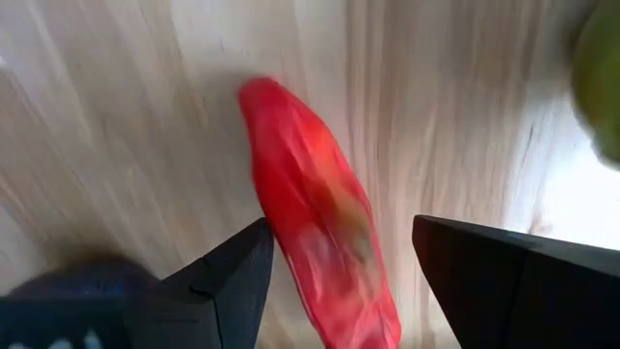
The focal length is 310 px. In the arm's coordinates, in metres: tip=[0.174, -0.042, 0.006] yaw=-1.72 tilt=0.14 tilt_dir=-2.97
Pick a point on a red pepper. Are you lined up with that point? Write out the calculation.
Red pepper: pixel (313, 199)
Where the gripper would land: (344, 228)
Gap right in the image ≈ -0.011 m
Gap up in the image ≈ 0.014 m
Image right, in the arm's axes = (cos(yaw), sin(yaw)) = (cos(-1.72), sin(-1.72)) = (-0.149, -0.989)
Image up, in the arm's axes = (-sin(yaw), cos(yaw)) = (0.989, -0.149)
Move = gap right × image right + gap up × image up = -0.011 × (-0.149, -0.989) + 0.014 × (0.989, -0.149) = (0.015, 0.009) m
Goal = tip + move = (0.174, -0.042) + (0.015, 0.009) = (0.189, -0.033) m
Distance to move = √(0.015² + 0.009²) = 0.017 m
Lined up (within 0.02 m)? 0.017 < 0.02, so yes
